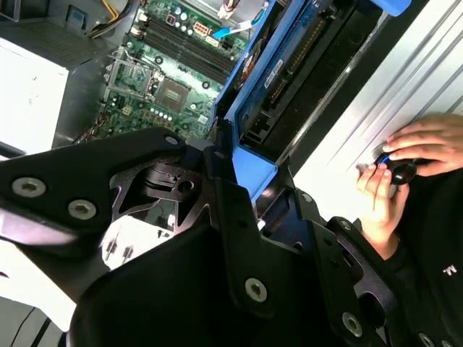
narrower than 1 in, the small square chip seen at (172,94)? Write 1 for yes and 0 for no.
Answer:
0
